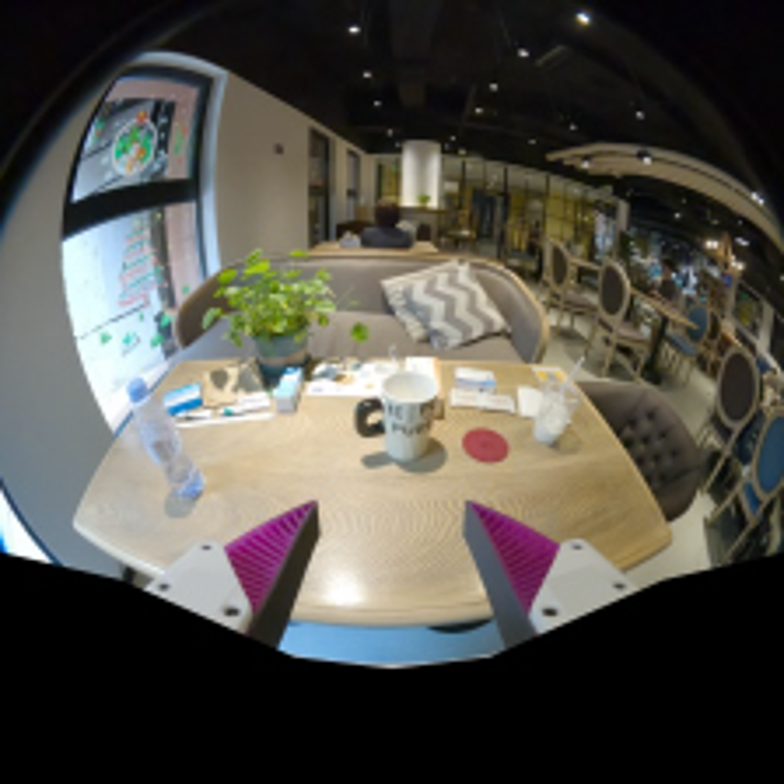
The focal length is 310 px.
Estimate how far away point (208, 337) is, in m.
1.321
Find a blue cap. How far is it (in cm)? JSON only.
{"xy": [138, 390], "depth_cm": 29.3}
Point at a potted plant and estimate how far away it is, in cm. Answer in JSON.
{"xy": [274, 309], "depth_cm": 59.3}
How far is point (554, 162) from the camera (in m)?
4.096
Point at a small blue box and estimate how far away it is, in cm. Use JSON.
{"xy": [183, 397], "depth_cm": 58.2}
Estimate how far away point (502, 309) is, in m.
1.466
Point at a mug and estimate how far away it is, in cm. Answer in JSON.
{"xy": [400, 432], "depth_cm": 46.9}
